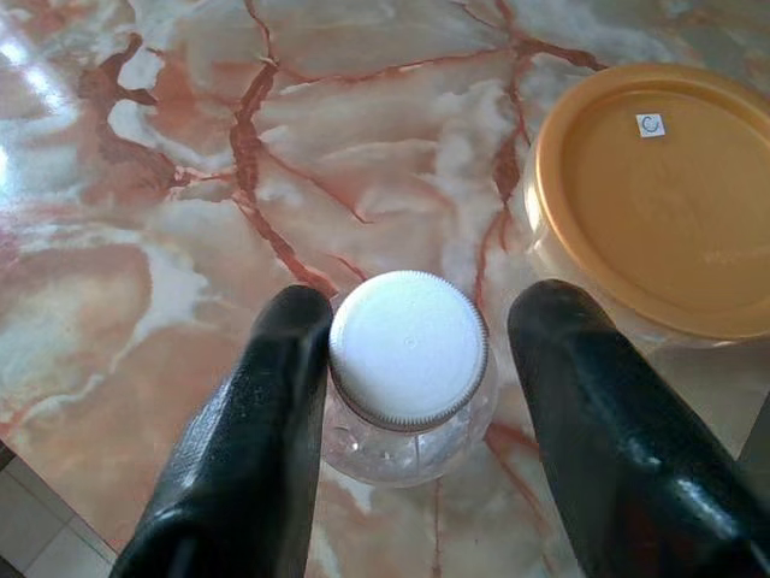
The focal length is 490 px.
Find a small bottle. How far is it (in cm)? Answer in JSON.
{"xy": [413, 391], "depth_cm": 8.9}
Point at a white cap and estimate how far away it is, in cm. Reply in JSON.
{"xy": [407, 337], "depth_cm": 9.2}
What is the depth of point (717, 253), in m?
0.20
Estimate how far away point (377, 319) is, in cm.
9.3
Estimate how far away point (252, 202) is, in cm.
25.3
